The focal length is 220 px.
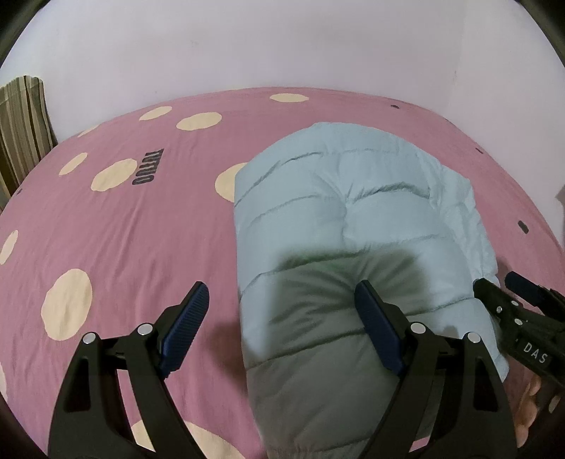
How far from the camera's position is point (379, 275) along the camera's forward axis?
0.11 meters

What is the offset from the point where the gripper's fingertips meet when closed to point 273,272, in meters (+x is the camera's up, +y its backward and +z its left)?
(0.008, 0.011, 0.003)

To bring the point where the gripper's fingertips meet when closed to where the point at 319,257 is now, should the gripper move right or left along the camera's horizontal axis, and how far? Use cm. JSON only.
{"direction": "right", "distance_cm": 2.2}

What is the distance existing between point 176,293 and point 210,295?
0.03 meters

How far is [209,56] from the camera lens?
0.49m

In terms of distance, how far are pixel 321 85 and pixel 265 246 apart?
0.69 m

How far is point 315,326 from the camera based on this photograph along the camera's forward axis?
93mm

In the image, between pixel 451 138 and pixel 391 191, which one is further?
pixel 451 138

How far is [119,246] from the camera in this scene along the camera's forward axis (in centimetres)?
20.2

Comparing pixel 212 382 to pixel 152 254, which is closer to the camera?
pixel 212 382

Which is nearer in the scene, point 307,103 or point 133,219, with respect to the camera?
point 133,219

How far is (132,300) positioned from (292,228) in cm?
16.5

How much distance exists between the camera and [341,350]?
8.1 centimetres

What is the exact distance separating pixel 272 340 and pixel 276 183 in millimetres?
116

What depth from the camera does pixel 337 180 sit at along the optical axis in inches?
6.26

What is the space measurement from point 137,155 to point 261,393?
434 millimetres

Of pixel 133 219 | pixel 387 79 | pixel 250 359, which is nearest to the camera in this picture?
pixel 250 359

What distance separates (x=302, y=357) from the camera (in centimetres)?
8.4

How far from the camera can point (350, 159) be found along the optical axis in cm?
17.0

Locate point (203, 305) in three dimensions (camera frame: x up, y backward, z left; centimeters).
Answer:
(-4.3, -10.4, 4.1)

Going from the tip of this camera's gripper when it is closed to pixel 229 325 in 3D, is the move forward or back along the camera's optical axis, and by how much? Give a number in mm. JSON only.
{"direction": "forward", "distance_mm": 26}

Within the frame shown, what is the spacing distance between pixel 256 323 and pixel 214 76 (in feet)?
2.34

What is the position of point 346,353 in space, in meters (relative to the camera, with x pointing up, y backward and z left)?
(-0.056, -0.079, -0.029)

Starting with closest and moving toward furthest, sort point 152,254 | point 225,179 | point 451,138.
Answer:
point 152,254 → point 225,179 → point 451,138

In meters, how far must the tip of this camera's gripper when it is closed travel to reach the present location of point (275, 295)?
0.02

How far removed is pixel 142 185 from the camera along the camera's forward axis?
0.28 meters

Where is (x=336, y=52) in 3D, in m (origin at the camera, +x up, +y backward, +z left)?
(0.570, -0.518, -0.185)
